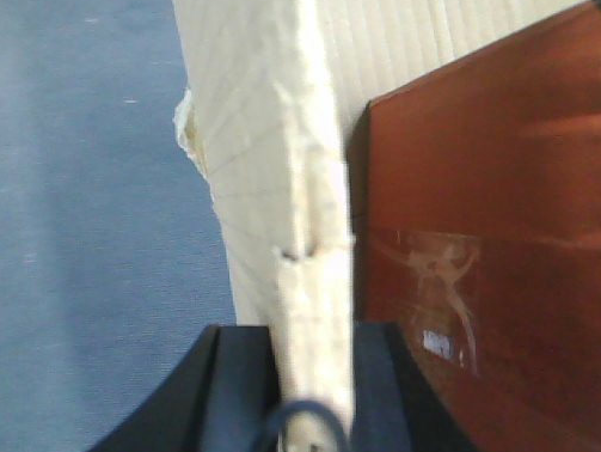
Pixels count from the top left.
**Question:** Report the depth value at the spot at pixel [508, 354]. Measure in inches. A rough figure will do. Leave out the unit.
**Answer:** 6

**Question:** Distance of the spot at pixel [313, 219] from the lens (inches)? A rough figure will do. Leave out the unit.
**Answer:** 3

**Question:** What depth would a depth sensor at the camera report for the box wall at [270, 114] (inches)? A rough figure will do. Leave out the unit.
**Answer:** 4

